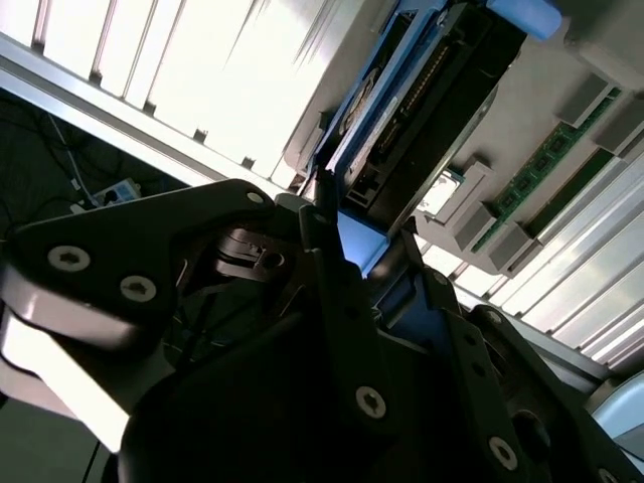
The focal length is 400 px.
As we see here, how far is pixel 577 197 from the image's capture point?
0.963 ft

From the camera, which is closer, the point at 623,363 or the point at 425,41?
the point at 425,41

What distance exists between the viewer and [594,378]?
40.4 cm

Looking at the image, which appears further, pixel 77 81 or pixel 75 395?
pixel 77 81

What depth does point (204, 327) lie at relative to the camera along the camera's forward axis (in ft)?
3.832

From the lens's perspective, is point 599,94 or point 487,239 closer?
point 599,94

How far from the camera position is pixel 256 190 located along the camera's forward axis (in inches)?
4.46

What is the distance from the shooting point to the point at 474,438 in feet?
0.224

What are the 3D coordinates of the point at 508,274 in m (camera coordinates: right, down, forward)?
(0.146, 0.027, 0.308)

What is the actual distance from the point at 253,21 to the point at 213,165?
0.105m

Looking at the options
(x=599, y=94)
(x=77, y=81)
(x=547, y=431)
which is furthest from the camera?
(x=77, y=81)

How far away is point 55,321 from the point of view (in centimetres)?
6.3

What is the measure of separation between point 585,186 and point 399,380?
0.277 metres

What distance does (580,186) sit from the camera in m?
0.284

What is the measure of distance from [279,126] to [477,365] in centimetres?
23.7

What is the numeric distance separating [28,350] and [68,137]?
4.213 ft

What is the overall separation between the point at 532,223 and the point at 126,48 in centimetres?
31.8

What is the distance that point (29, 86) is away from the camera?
0.277m

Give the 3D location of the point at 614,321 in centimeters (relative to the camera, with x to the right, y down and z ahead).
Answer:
(27.2, 7.6, 36.4)

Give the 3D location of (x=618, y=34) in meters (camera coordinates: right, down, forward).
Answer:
(0.093, -0.064, 0.124)

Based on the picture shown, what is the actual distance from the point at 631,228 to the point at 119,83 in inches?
15.94

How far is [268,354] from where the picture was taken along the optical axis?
0.074 meters

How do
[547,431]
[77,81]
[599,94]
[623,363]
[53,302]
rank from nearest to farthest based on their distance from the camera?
1. [53,302]
2. [547,431]
3. [599,94]
4. [77,81]
5. [623,363]
